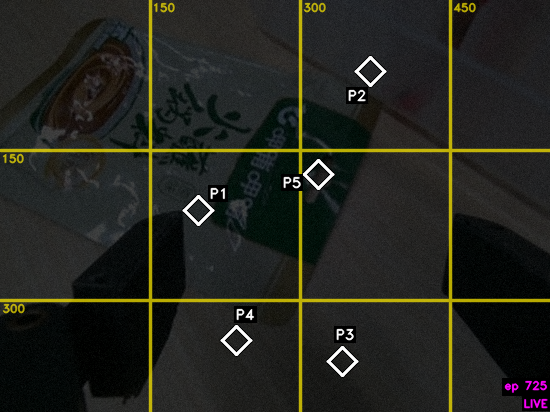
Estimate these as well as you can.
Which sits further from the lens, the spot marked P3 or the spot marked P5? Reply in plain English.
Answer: Between the spot marked P5 and the spot marked P3, the more distant from the lens is the spot marked P5.
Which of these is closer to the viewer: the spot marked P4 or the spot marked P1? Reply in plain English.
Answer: Comparing how far the spot marked P4 and the spot marked P1 are from the camera, the nearer is the spot marked P4.
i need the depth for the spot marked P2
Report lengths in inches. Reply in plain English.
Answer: Along the camera's viewing axis, the spot marked P2 is 6.6 in out.
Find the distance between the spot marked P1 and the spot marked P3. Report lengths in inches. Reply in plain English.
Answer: Taking depth into account, the spot marked P1 and the spot marked P3 are 3.2 in apart.
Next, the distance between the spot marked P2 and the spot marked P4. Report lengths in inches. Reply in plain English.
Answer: The real-world distance between the spot marked P2 and the spot marked P4 is approximately 5.0 in.
